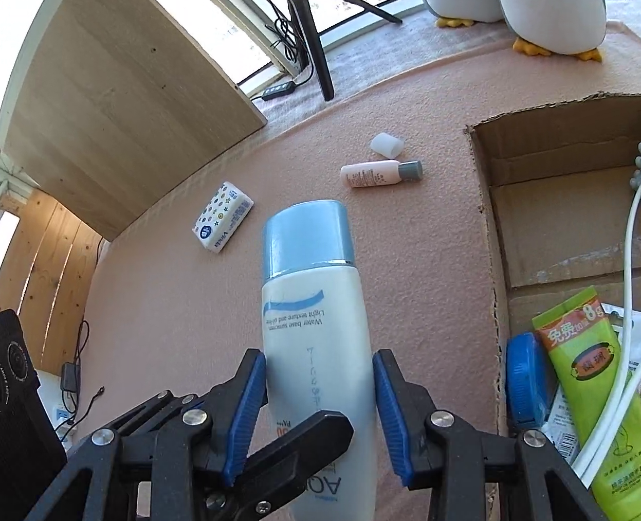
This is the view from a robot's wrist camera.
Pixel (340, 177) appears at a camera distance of 30 cm.
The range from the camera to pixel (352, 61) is 40 cm.
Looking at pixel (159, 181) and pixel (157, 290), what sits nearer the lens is pixel (157, 290).
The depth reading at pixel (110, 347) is 47 cm.
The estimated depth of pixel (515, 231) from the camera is 18 cm.
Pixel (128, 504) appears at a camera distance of 5 cm.
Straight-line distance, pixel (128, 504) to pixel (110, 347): 55 cm.
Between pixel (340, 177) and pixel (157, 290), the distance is 32 cm.
